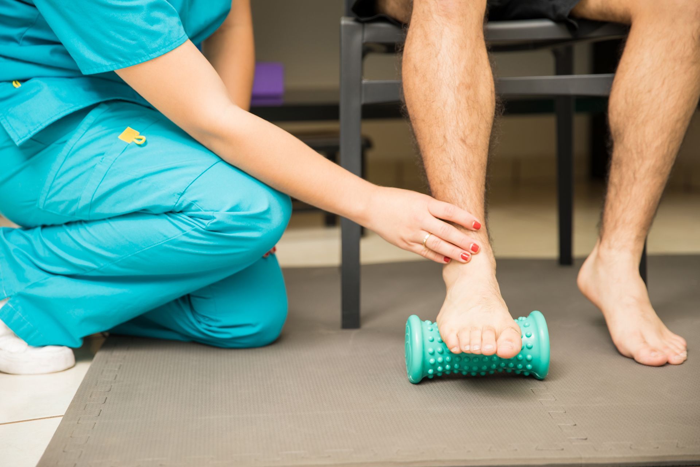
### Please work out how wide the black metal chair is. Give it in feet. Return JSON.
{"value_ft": 1.5}

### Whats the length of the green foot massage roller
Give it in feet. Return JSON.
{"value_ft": 0.5}

